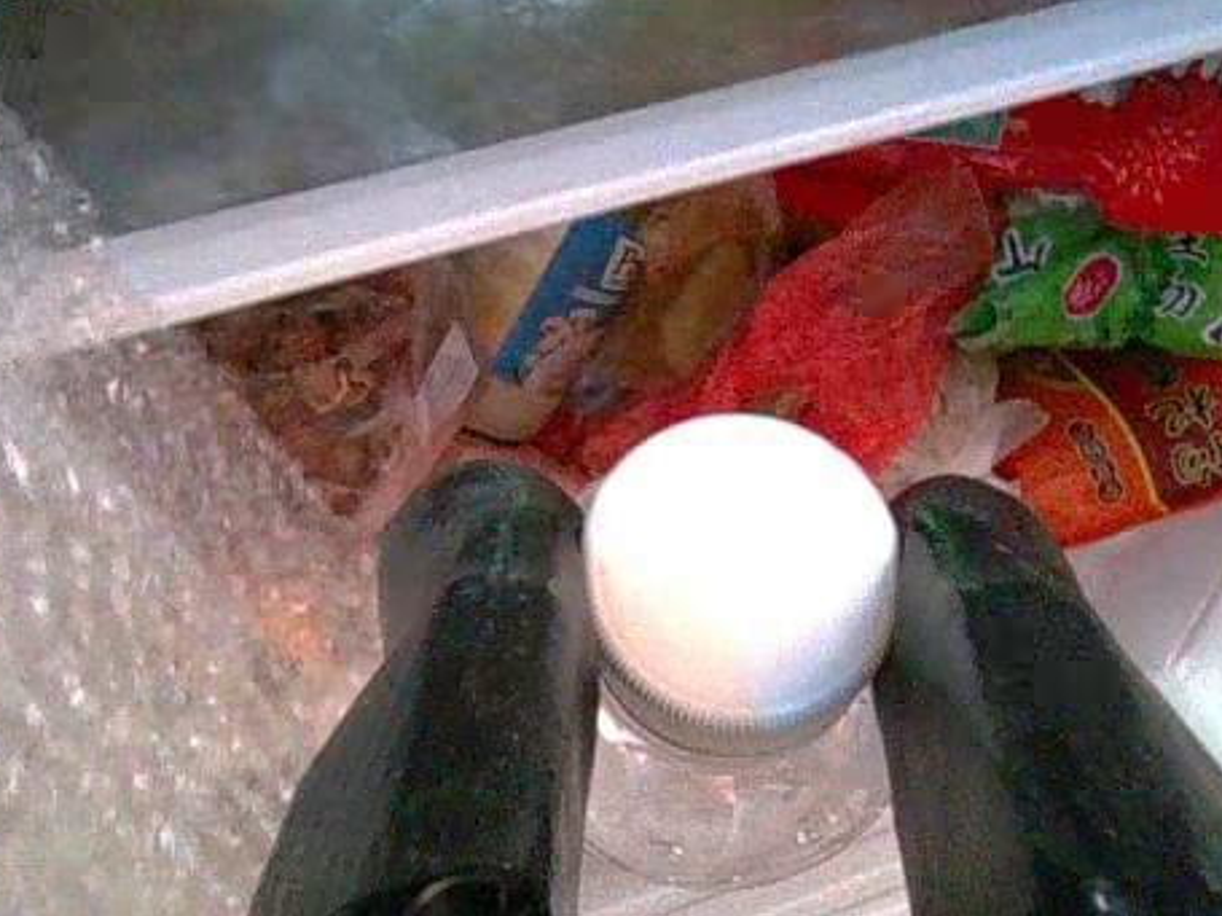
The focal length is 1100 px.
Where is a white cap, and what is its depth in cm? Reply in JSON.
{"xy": [739, 543], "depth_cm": 8.8}
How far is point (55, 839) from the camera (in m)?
0.16
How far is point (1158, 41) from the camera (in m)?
0.33
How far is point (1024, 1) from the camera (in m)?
0.35
